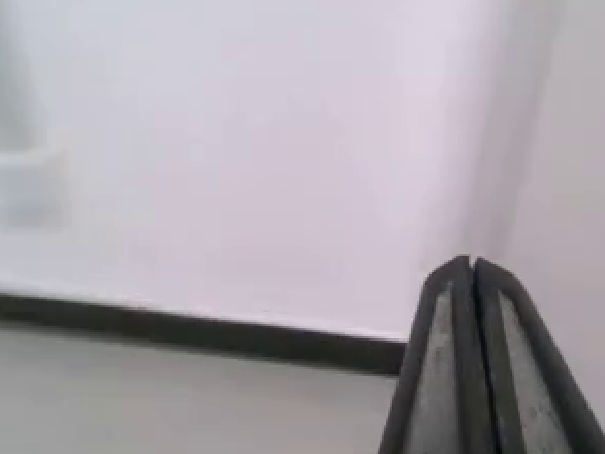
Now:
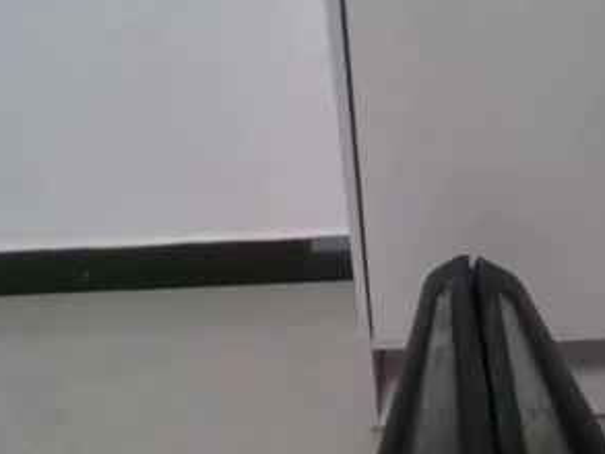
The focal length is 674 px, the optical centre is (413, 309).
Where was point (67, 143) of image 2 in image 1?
[201, 227]
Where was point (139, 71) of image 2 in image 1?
[280, 184]
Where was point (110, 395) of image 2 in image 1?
[195, 450]
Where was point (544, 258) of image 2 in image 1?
[604, 428]
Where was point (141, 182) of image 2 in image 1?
[255, 268]
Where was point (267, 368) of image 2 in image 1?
[334, 450]
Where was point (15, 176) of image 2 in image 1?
[149, 244]
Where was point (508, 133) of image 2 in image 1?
[601, 337]
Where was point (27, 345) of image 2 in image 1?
[126, 389]
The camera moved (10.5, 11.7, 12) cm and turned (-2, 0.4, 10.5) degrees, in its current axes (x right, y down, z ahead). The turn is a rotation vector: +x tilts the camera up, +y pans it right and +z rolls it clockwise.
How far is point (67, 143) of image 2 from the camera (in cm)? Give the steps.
In image 1: (201, 227)
Lens distortion: small
Corrected for the turn = (201, 227) rotated by (2, -0.4, -10.5) degrees = (181, 244)
Disparity in x = 181 − 67 = 114 px
Pixels from centre = 181 − 413 = -232 px
Depth = (focal length × move right − pixels from centre × move ahead) / disparity = (674 × 10.5 − (-232) × 12) / 114 = (7077 − (-2784)) / 114 = 9861 / 114 = 86.5 cm
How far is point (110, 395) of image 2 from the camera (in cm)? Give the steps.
In image 1: (195, 450)
Lens distortion: small
Corrected for the turn = (195, 450) rotated by (2, -0.4, -10.5) degrees = (219, 463)
Disparity in x = 219 − 110 = 109 px
Pixels from centre = 219 − 413 = -194 px
Depth = (focal length × move right − pixels from centre × move ahead) / disparity = (674 × 10.5 − (-194) × 12) / 109 = (7077 − (-2328)) / 109 = 9405 / 109 = 86.3 cm
